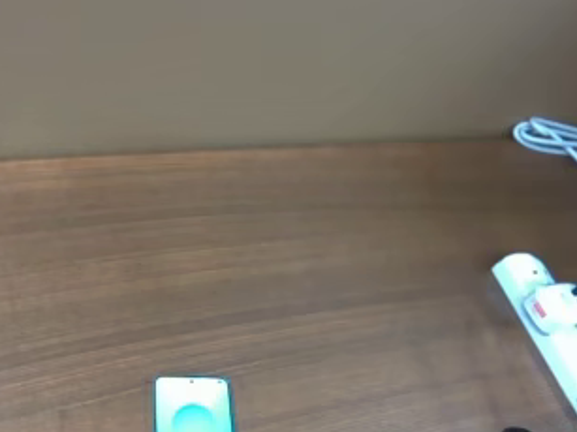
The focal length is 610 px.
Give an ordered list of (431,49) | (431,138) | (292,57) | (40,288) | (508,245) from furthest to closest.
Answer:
1. (431,138)
2. (508,245)
3. (431,49)
4. (292,57)
5. (40,288)

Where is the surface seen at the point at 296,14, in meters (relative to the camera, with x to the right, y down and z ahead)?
(0.005, -0.198, 0.613)

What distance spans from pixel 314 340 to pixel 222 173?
224 millimetres

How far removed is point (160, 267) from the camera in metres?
0.603

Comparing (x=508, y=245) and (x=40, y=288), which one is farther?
(x=508, y=245)

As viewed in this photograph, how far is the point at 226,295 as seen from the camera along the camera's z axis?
0.611 metres

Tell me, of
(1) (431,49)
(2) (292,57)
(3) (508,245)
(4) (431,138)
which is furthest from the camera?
(4) (431,138)

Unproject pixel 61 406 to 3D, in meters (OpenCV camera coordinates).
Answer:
(-0.190, 0.160, 0.483)

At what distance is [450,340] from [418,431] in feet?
0.396

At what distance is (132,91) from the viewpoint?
61.0 centimetres

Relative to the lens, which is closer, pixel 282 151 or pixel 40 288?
pixel 40 288

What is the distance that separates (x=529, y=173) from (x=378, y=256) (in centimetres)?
32.8

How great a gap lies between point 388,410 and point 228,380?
6.31 inches

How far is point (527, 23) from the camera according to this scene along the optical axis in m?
0.763

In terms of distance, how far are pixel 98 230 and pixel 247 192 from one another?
18.3 cm

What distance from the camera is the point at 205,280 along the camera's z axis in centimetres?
61.3

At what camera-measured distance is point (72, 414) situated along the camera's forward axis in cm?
48.2

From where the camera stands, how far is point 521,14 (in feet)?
2.448

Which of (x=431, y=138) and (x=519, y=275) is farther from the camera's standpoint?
(x=431, y=138)

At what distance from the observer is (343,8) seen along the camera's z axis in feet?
2.076

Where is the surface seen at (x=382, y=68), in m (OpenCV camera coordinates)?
(0.105, -0.169, 0.731)

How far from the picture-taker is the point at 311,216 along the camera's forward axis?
0.719 metres

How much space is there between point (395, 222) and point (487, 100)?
24.0 cm
